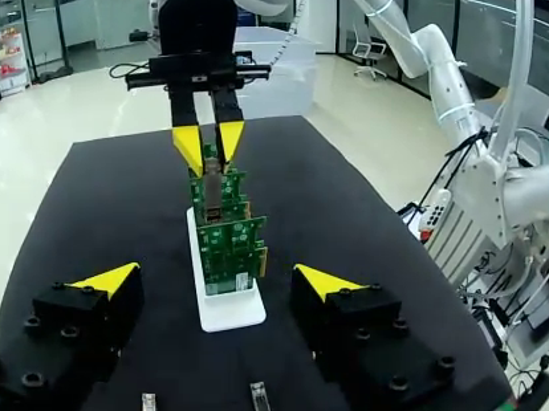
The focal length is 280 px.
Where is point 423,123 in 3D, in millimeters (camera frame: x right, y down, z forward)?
(1839, -887, 2924)

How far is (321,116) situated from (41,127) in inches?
128.31

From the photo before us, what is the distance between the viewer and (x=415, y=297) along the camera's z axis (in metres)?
0.363

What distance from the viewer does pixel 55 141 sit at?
2.131 m

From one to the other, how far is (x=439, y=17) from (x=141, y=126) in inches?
178.04

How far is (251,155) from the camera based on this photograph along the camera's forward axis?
24.94 inches

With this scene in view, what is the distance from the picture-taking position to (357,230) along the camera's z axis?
1.540 feet

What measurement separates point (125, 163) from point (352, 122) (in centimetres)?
257.4

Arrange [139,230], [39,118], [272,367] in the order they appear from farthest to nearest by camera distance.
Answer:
[39,118] > [139,230] > [272,367]

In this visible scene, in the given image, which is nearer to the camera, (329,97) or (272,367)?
(272,367)

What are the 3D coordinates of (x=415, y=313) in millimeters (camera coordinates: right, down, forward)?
(206, 158, 343)

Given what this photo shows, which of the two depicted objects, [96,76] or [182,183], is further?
[96,76]

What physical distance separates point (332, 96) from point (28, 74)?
5.686m

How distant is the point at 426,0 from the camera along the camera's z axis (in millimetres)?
3072

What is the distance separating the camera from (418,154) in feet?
7.636

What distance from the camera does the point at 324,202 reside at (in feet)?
1.716

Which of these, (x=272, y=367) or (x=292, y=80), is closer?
(x=272, y=367)

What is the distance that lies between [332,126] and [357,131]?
0.848 ft

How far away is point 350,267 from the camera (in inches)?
16.05

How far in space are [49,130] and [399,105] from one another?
4395 mm

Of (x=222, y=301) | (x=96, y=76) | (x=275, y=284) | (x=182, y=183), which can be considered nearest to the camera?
(x=222, y=301)

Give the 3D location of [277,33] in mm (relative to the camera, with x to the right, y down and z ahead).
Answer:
(101, -1857, 2648)

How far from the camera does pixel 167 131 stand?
711 millimetres
